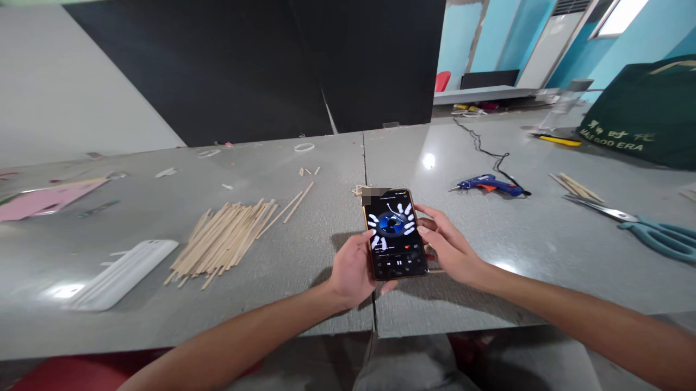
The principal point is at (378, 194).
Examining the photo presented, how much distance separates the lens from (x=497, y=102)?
1.00 m

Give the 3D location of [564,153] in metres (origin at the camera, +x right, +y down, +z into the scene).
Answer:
(0.586, -0.171, 0.559)

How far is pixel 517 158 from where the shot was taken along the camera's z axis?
1.806 feet

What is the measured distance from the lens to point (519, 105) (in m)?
0.94

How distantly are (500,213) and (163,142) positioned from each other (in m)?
1.52

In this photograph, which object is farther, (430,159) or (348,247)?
(430,159)

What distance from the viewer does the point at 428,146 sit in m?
0.67

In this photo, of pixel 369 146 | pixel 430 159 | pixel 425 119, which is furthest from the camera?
pixel 425 119

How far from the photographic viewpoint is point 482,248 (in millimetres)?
321

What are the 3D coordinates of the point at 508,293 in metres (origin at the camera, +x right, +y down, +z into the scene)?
(0.157, 0.158, 0.214)

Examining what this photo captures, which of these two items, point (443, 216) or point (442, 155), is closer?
point (443, 216)

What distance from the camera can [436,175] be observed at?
1.684ft

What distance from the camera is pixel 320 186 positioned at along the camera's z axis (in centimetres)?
52.1

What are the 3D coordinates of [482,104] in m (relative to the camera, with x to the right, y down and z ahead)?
(0.581, -0.666, 0.992)

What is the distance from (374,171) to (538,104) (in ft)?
3.58

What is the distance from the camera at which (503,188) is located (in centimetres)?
42.3

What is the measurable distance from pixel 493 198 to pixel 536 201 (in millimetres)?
90

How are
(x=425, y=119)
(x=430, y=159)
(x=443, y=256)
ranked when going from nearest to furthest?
(x=443, y=256), (x=430, y=159), (x=425, y=119)

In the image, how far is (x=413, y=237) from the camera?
0.26 meters

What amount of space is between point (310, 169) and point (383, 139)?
0.35 m

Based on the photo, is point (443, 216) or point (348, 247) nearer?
point (348, 247)

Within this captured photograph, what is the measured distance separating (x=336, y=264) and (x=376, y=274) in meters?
0.06

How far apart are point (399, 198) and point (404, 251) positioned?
101mm
